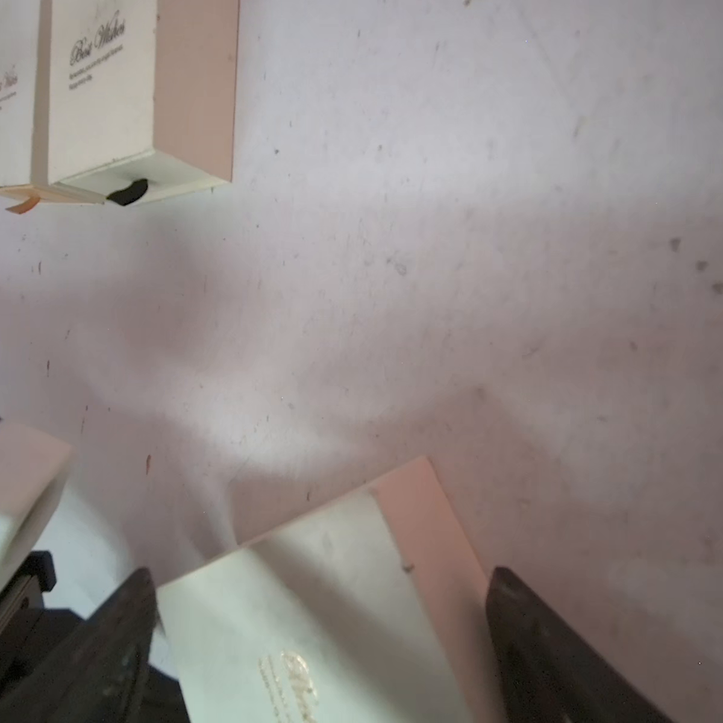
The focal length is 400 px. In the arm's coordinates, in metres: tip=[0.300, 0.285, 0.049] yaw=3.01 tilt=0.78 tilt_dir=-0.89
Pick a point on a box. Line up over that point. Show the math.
Box: pixel (143, 64)
Going straight down, the gripper lands at: (328, 587)
Offset right in the image ≈ -0.076 m
Offset up in the image ≈ 0.150 m
Image right, in the arm's axes = (cos(yaw), sin(yaw)) = (cos(3.01), sin(3.01)) = (-0.991, 0.131)
Image up, in the arm's axes = (-sin(yaw), cos(yaw)) = (-0.131, -0.991)
Move = offset right × image right + offset up × image up = -0.076 × (-0.991, 0.131) + 0.150 × (-0.131, -0.991) = (0.056, -0.159) m
New position = tip + move = (0.300, 0.285) + (0.056, -0.159) = (0.356, 0.126) m
Distance to move = √(0.056² + (-0.159)²) = 0.169 m
Lined up already (within 0.02 m)? 0.169 ≥ 0.02, so no
